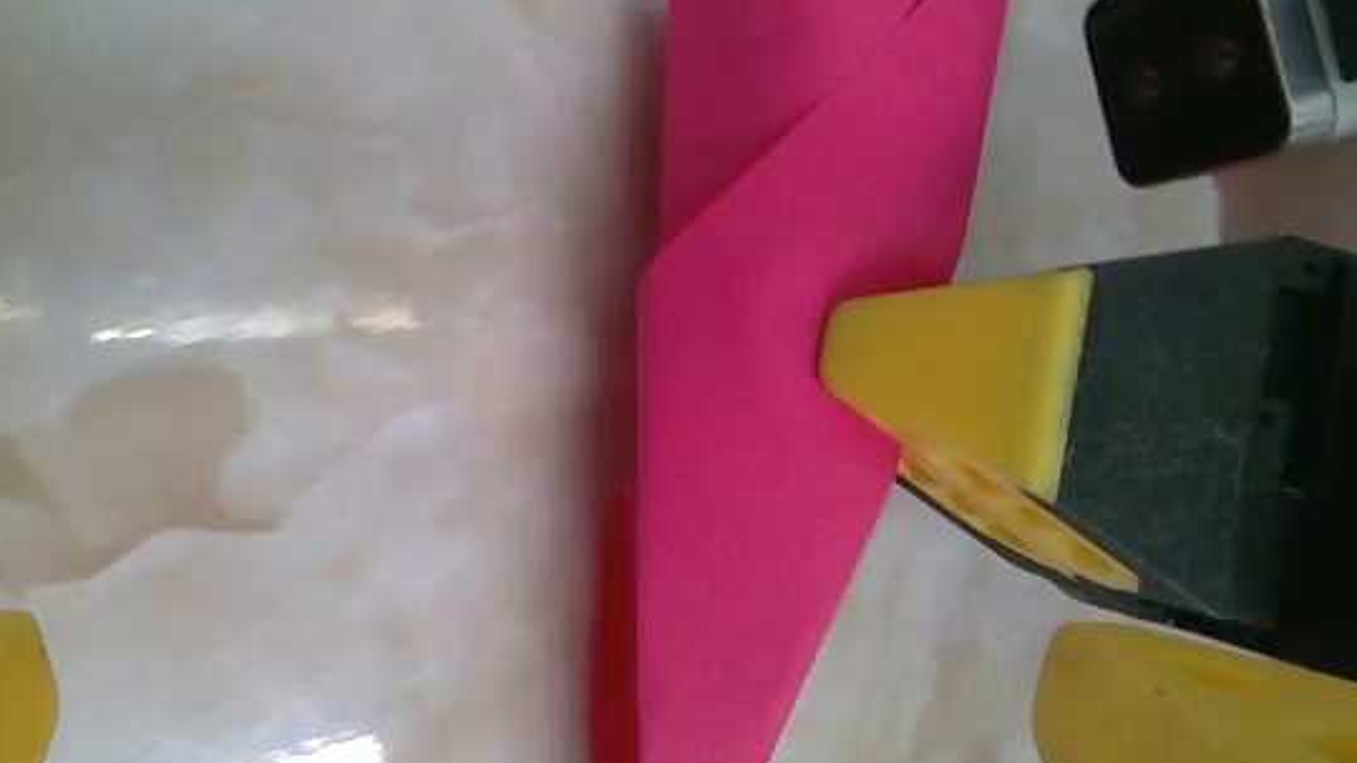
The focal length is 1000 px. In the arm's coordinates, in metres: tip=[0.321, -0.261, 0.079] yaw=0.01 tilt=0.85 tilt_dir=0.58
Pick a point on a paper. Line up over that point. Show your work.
Paper: pixel (832, 59)
Spot straight below the gripper: (227, 533)
Offset right in the picture ~ 0.084 m
Offset up in the picture ~ 0.073 m
Picture right, in the arm's axes = (cos(yaw), sin(yaw)) = (cos(0.01), sin(0.01)) = (1.000, 0.010)
Picture up, in the arm's axes = (-sin(yaw), cos(yaw)) = (-0.010, 1.000)
Move = offset right * picture right + offset up * picture up = 0.084 * (1.000, 0.010) + 0.073 * (-0.010, 1.000) = (0.083, 0.074) m
New position = tip + move = (0.321, -0.261) + (0.083, 0.074) = (0.404, -0.187) m
Distance to move = sqrt(0.083**2 + 0.074**2) = 0.111 m
Lined up already (within 0.02 m)? 0.111 >= 0.02, so no
